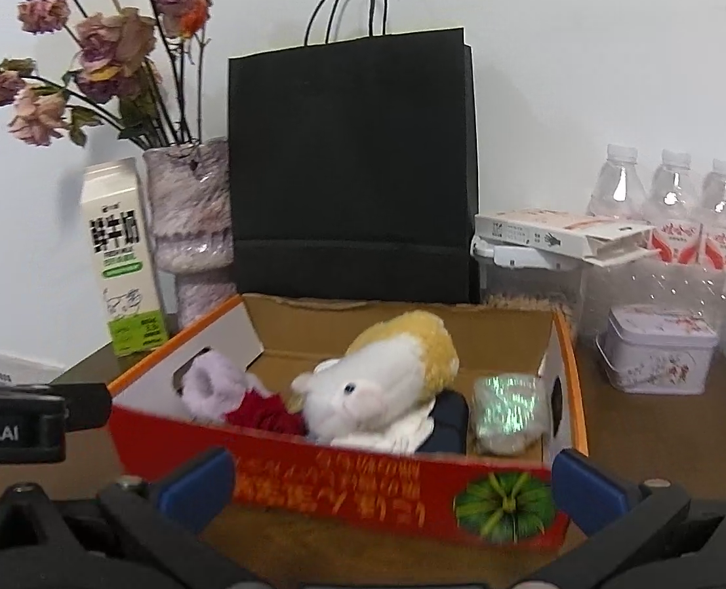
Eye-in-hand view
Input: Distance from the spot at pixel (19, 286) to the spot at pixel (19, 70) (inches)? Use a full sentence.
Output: In the real scene, the spot at pixel (19, 70) and the spot at pixel (19, 286) are separated by 21.4 in, point to point.
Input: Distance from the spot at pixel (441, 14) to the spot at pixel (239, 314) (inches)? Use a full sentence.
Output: In the real scene, the spot at pixel (239, 314) and the spot at pixel (441, 14) are separated by 15.4 in, point to point.
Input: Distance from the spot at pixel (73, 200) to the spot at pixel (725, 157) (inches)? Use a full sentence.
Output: In the real scene, the spot at pixel (725, 157) and the spot at pixel (73, 200) are separated by 37.0 in, point to point.
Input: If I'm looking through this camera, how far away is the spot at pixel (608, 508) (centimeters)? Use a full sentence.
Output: In camera coordinates, the spot at pixel (608, 508) has a depth of 8.9 cm.
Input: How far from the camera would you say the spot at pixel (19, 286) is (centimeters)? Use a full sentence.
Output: Along the camera's viewing axis, the spot at pixel (19, 286) is 84.6 cm out.
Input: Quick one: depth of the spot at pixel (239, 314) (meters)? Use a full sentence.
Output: From where the picture was taken, the spot at pixel (239, 314) is about 0.495 m away.
